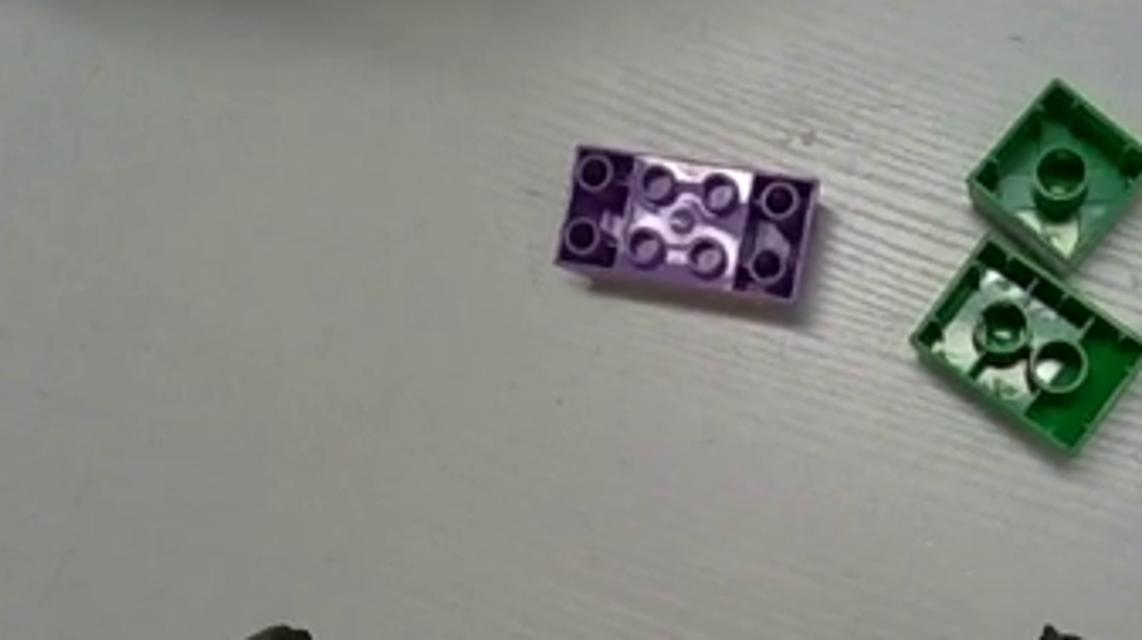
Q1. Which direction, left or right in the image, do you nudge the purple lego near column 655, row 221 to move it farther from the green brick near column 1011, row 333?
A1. left

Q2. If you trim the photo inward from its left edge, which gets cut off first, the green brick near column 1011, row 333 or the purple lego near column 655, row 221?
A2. the purple lego

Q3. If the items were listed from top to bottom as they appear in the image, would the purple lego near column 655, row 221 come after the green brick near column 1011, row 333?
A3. no

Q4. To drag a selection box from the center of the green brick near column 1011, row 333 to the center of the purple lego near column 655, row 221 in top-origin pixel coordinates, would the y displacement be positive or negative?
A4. negative

